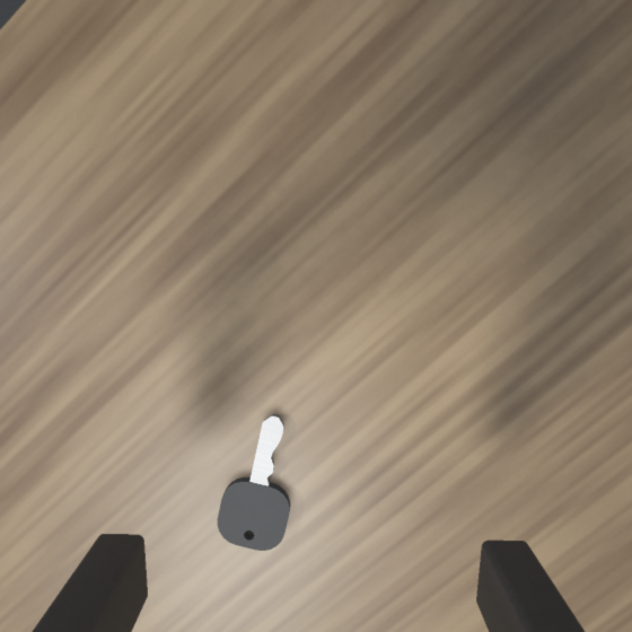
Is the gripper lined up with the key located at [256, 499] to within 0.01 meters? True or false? false
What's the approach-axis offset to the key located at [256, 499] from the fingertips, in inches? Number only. 1.7
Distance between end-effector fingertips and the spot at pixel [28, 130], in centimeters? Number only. 17.2
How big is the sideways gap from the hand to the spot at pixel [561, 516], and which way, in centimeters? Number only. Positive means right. 9.2
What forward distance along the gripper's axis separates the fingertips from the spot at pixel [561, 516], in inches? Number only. 1.6
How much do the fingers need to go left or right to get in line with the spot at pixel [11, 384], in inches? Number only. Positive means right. -4.5
